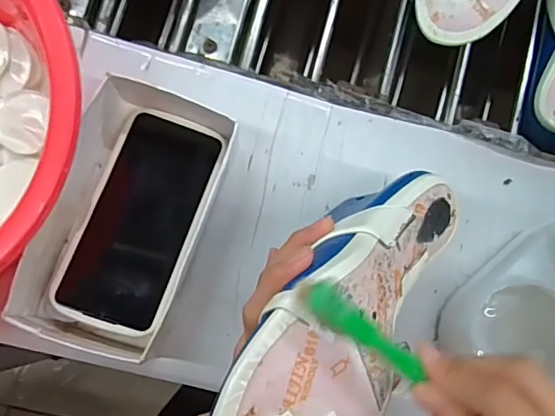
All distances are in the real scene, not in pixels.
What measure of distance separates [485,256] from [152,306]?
0.272 meters

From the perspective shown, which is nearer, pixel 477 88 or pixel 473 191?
pixel 473 191

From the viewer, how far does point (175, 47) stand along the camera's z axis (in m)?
0.498

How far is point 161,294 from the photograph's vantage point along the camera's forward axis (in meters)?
0.384

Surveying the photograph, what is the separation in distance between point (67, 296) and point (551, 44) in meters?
0.482

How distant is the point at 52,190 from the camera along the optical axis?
0.328 meters

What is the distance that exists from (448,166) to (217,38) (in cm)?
23.8

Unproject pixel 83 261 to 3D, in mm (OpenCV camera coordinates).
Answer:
(-139, 40, 389)

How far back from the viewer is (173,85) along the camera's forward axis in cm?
45.0

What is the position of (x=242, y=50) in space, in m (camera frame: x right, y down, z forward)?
(-0.030, -0.143, 0.499)

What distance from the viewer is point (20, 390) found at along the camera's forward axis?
3.791 ft

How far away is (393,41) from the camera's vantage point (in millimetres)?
507

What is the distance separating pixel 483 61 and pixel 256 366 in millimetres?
668

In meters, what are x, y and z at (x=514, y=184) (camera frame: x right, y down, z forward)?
(0.208, -0.020, 0.444)

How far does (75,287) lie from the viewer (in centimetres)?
38.2

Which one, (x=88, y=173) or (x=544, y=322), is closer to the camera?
(x=544, y=322)

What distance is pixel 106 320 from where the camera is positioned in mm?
377

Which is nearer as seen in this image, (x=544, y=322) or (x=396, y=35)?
(x=544, y=322)

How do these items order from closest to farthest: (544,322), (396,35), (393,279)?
(393,279), (544,322), (396,35)

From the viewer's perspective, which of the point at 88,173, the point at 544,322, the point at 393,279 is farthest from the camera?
the point at 88,173

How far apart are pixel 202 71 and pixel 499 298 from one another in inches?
11.86

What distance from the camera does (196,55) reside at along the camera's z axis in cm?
48.6

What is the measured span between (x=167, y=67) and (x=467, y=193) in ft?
0.899
